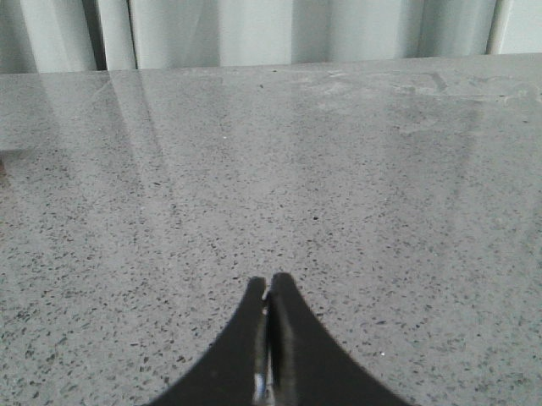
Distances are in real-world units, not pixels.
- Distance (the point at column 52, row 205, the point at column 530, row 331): 11.5 inches
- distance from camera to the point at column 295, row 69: 23.5 inches
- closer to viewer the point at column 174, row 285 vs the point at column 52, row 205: The point at column 174, row 285
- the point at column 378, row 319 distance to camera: 7.7 inches
